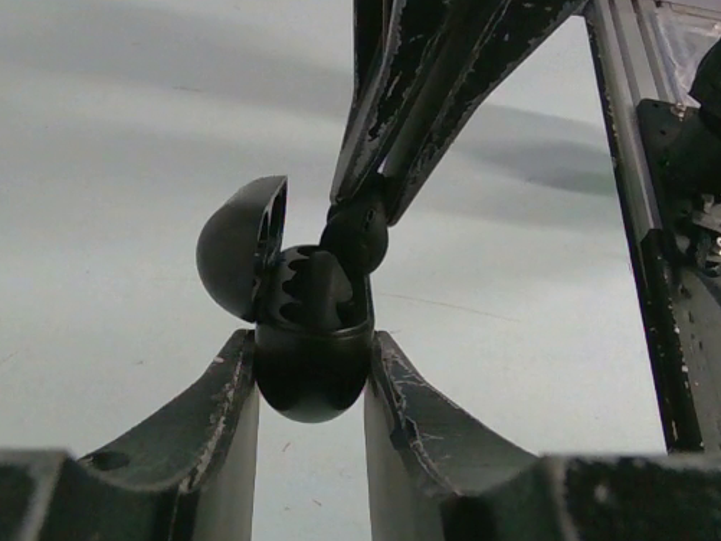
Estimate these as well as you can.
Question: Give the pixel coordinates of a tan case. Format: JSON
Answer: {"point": null}

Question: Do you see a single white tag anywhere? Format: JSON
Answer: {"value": false}

